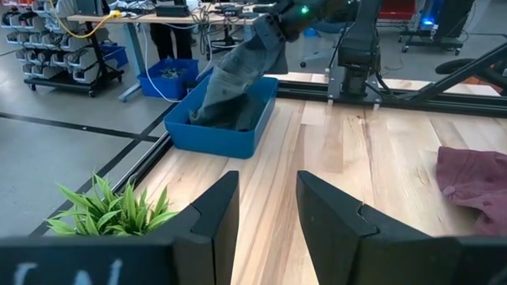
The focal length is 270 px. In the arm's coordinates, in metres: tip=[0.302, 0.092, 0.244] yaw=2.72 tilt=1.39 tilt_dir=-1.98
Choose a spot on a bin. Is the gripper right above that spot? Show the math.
Bin: pixel (217, 135)
Where the gripper would land: below the picture
Gap right in the picture ≈ -0.072 m
Gap up in the picture ≈ 0.362 m
Picture right, in the arm's axes = (cos(yaw), sin(yaw)) = (cos(2.72), sin(2.72)) = (-0.912, 0.409)
Picture up, in the arm's axes = (-sin(yaw), cos(yaw)) = (-0.409, -0.912)
Move = gap right · picture right + gap up · picture up = -0.072 · (-0.912, 0.409) + 0.362 · (-0.409, -0.912) = (-0.082, -0.360) m
Target = tip + move = (0.302, 0.092) + (-0.082, -0.360) = (0.220, -0.268) m
Distance to move = √((-0.082)² + (-0.360)²) = 0.369 m
Lined up (within 0.02 m)? 0.369 ≥ 0.02, so no
